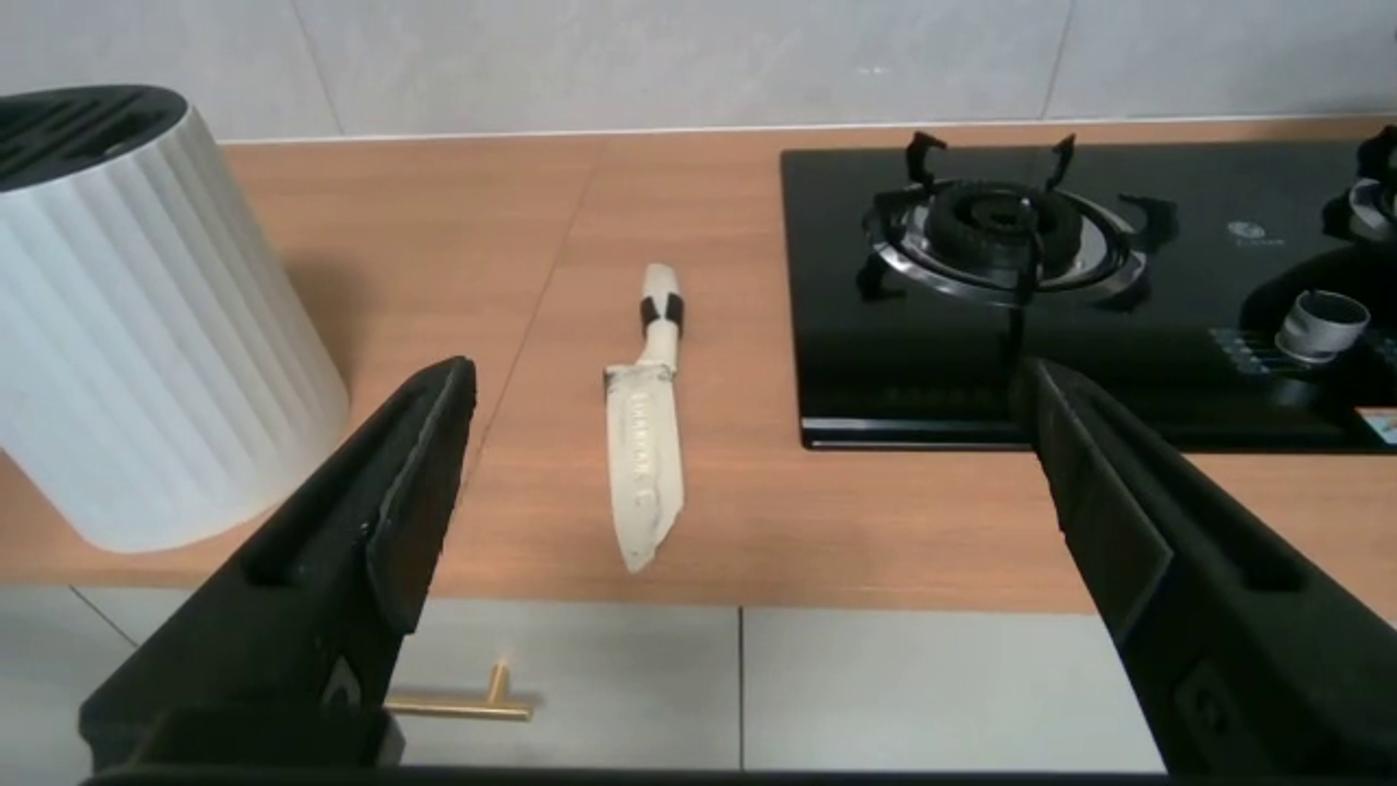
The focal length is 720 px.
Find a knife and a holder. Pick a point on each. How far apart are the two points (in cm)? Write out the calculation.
Knife: at (647, 437), depth: about 40.9 cm
Holder: at (142, 306), depth: about 31.0 cm
Offset across the image: about 22.4 cm
Depth offset = 40.9 - 31.0 = 9.9 cm
Straight-line distance = sqrt(offset across the image^2 + depth offset^2) = sqrt(22.4^2 + 9.9^2) = 24.5 cm
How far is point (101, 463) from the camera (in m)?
0.33
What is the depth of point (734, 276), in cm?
53.9
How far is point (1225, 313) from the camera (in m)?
0.49
